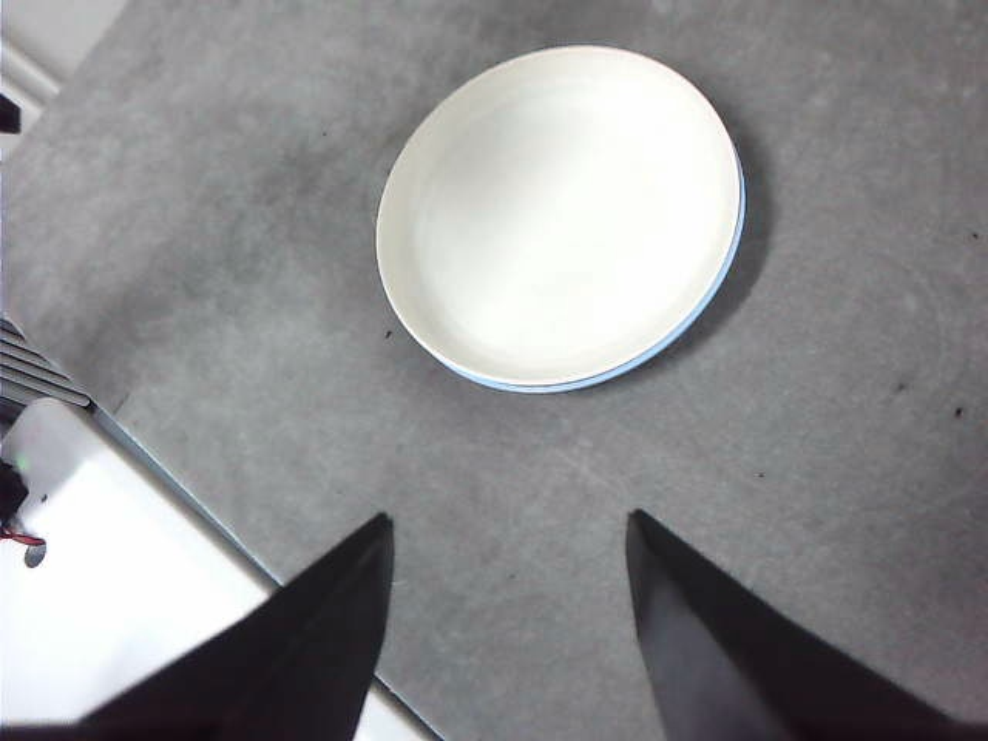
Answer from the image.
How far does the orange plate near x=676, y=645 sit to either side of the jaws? No orange plate in view, so I can't say.
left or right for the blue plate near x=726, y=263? From what I can see, right.
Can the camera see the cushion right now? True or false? false
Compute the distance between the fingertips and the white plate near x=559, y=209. Roughly 31.2 centimetres.
